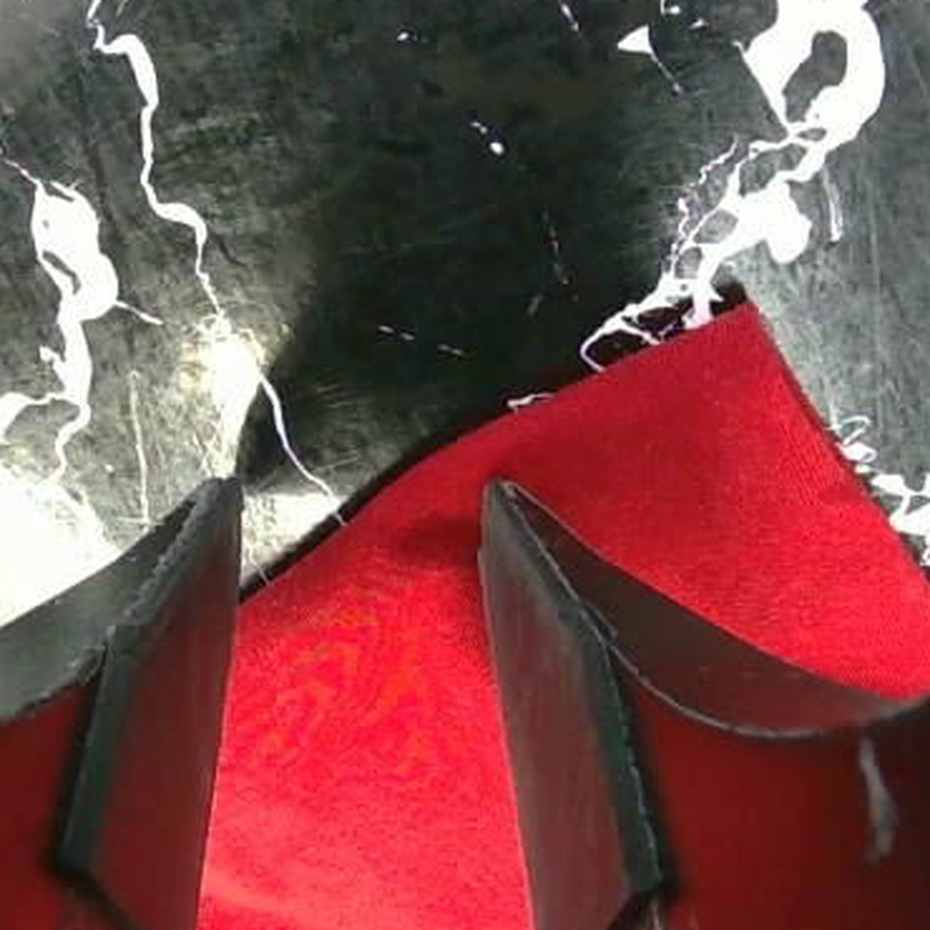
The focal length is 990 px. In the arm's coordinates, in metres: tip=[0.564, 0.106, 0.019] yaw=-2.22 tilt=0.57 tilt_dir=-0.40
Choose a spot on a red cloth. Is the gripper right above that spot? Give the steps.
Red cloth: at (365, 830)
Going straight down, the gripper lands at: (361, 487)
Gap right in the image: about 0.001 m
Gap up in the image: about -0.069 m
Image right, in the arm's axes = (cos(yaw), sin(yaw)) = (cos(-2.22), sin(-2.22)) = (-0.605, -0.797)
Image up, in the arm's axes = (-sin(yaw), cos(yaw)) = (0.797, -0.605)
Move = gap right * image right + gap up * image up = 0.001 * (-0.605, -0.797) + (-0.069) * (0.797, -0.605) = (-0.056, 0.041) m
New position = tip + move = (0.564, 0.106) + (-0.056, 0.041) = (0.508, 0.147) m
Distance to move = sqrt((-0.056)^2 + 0.041^2) = 0.069 m
Lined up (within 0.02 m)? 0.069 >= 0.02, so no
